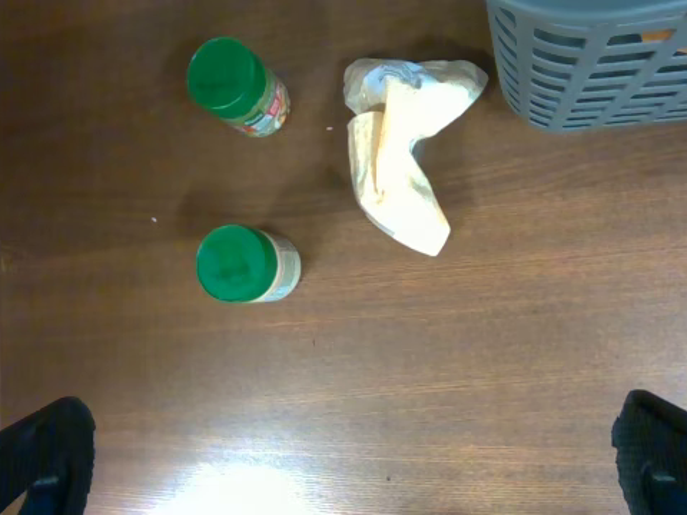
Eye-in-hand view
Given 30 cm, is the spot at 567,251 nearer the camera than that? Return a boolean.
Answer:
False
